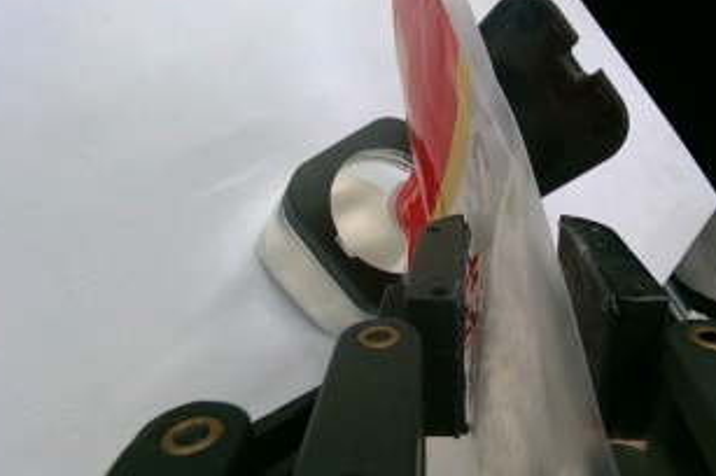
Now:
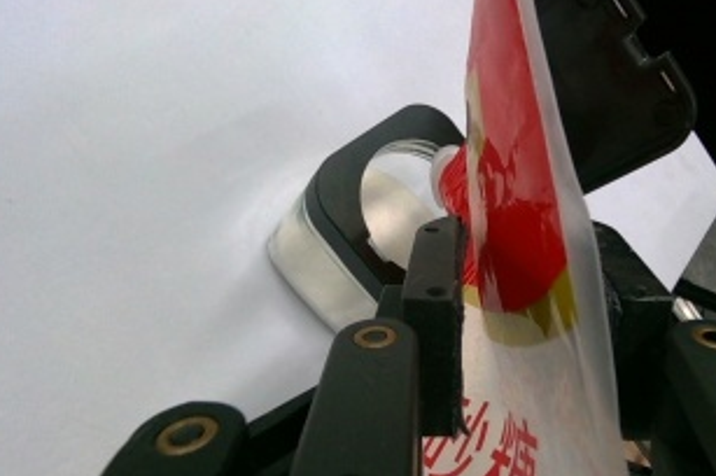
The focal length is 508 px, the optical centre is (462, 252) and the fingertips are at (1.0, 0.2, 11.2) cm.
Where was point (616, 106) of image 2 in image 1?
[559, 116]
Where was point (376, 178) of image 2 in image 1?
[356, 184]
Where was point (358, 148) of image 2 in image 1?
[329, 156]
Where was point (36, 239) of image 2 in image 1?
[51, 236]
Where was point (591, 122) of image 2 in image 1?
[540, 131]
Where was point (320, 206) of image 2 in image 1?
[294, 208]
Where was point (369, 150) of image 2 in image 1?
[340, 159]
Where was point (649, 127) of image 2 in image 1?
[589, 135]
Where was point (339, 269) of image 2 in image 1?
[314, 266]
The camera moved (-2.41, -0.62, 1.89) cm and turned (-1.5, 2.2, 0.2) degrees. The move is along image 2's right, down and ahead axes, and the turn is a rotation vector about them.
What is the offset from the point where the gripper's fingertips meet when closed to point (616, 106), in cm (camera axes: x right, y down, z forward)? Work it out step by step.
In image 1: (559, 116)
Lens distortion: small
Corrected for the turn = (559, 116) rotated by (1.5, -2.2, -0.2) degrees = (539, 102)
Disparity in x = 539 − 616 = -77 px
Pixels from centre = 539 − 462 = 77 px
Depth = (focal length × move right − pixels from centre × move ahead) ÷ disparity = (508 × (-2.41) − 77 × 1.89) ÷ (-77) = (-1224.28 − 145.53) ÷ (-77) = -1369.81 ÷ (-77) = 17.8 cm
Right of the camera = (x − centre x) × depth ÷ focal length = (616 − 462) × 17.8 ÷ 508 = 5.4 cm
Down from the camera = (y − centre y) × depth ÷ focal length = (106 − 252) × 17.8 ÷ 508 = -5.1 cm
Offset = (right, down, depth) − fingertips = (5.4, -5.1, 17.8) − (1.0, 0.2, 11.2) = (4.4, -5.3, 6.6) cm
Between the fingers? no
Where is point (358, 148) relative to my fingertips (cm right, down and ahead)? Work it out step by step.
In image 1: (329, 156)
Lens distortion: small
Corrected for the turn = (329, 156) rotated by (1.5, -2.2, -0.2) degrees = (307, 142)
Disparity in x = 307 − 358 = -51 px
Pixels from centre = 307 − 462 = -155 px
Depth = (focal length × move right − pixels from centre × move ahead) ÷ disparity = (508 × (-2.41) − (-155) × 1.89) ÷ (-51) = (-1224.28 − (-292.95)) ÷ (-51) = -931.33 ÷ (-51) = 18.3 cm
Right of the camera = (x − centre x) × depth ÷ focal length = (358 − 462) × 18.3 ÷ 508 = -3.7 cm
Down from the camera = (y − centre y) × depth ÷ focal length = (148 − 252) × 18.3 ÷ 508 = -3.7 cm
Offset = (right, down, depth) − fingertips = (-3.7, -3.7, 18.3) − (1.0, 0.2, 11.2) = (-4.7, -3.9, 7.1) cm
Between the fingers? no
